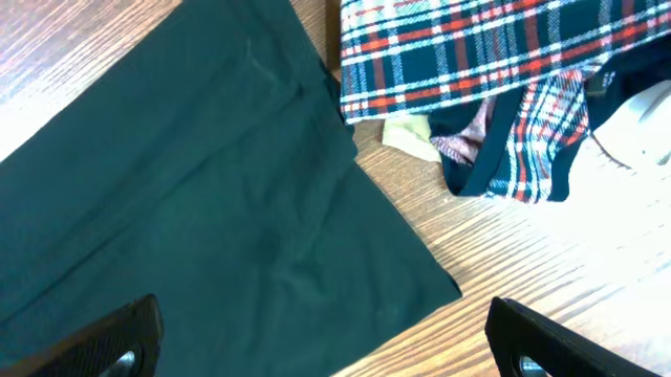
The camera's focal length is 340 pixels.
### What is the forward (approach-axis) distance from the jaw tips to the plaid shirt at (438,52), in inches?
about 5.8 in

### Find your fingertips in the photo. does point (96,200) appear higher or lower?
higher

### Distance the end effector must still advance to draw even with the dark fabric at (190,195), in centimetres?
about 16.3 cm

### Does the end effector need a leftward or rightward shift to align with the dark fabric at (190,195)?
left

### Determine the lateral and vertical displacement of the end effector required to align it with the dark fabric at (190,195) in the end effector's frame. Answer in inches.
left 4.4 in / down 1.7 in

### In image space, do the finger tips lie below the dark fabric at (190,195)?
yes

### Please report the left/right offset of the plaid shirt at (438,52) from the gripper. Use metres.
right 0.063 m

